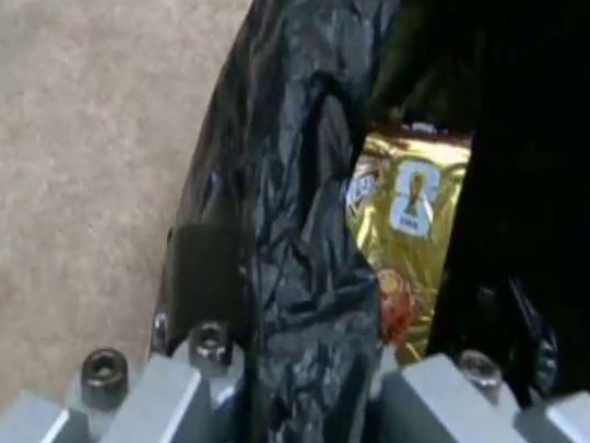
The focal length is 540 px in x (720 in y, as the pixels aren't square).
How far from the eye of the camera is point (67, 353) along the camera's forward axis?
0.973ft

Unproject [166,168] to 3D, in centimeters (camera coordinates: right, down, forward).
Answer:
(-8.5, -2.6, 34.6)

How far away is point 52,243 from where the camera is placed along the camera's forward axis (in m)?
0.30

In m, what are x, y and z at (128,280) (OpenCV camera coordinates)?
(-0.103, 0.028, 0.321)

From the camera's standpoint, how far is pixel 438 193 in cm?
25.6

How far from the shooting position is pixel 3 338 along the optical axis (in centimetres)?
28.2

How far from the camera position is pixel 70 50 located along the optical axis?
0.33 metres

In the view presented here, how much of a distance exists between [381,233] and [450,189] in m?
0.04

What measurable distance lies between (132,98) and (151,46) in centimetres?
3.4

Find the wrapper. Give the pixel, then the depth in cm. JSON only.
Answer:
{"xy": [412, 219], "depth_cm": 25.6}

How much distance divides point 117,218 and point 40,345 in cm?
7.4

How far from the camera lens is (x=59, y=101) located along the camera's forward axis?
1.053 feet

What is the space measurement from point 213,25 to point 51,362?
0.21 metres

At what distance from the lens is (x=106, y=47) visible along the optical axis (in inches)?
13.48

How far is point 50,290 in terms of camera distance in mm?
298
